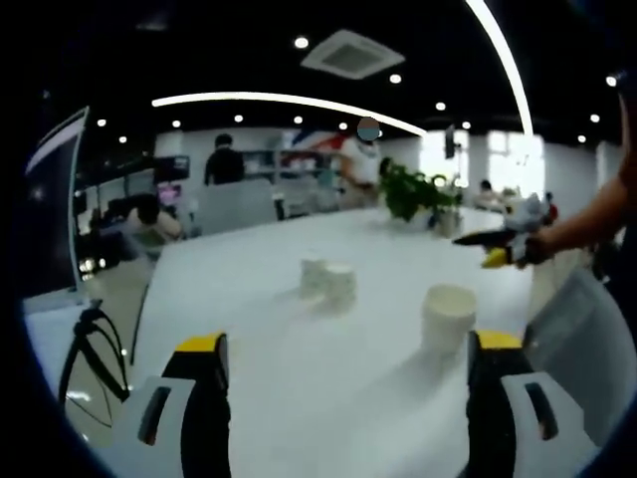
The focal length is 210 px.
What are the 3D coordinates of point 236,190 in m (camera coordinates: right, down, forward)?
(-0.570, -0.300, 1.052)

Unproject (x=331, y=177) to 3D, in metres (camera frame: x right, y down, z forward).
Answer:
(-0.174, -1.621, 4.960)

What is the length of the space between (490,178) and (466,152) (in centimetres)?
98.8

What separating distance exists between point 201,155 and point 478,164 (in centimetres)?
698.8

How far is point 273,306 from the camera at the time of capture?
40.3 centimetres

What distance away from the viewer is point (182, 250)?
0.740 m

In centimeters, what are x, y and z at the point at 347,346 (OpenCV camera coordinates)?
(1.3, 15.6, 30.1)

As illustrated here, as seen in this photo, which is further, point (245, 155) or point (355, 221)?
point (245, 155)

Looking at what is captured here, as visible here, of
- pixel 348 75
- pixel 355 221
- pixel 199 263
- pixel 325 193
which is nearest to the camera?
pixel 199 263

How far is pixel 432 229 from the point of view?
96.1 cm

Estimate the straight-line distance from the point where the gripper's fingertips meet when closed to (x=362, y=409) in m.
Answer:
0.159

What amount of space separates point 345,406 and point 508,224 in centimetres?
41.0

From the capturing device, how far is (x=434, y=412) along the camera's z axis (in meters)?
0.171

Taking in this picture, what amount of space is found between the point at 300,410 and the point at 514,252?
1.237 feet

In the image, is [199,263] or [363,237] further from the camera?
[363,237]

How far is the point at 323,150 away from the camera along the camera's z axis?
232.81 inches

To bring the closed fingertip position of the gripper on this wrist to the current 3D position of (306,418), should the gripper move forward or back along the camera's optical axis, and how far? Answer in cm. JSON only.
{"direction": "forward", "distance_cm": 5.4}

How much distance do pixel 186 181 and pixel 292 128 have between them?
3816mm

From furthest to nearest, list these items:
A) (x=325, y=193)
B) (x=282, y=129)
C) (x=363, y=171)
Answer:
(x=282, y=129), (x=325, y=193), (x=363, y=171)

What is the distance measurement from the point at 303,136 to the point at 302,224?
209.90 inches

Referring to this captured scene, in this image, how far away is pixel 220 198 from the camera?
3.280 feet

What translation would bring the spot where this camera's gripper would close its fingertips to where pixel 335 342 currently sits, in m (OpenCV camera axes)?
(-0.003, 0.103, 0.187)

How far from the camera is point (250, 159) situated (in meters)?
4.693

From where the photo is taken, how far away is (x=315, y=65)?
1910 mm

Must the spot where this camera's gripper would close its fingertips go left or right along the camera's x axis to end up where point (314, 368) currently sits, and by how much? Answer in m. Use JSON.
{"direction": "left", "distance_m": 0.032}

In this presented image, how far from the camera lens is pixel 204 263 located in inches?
24.09
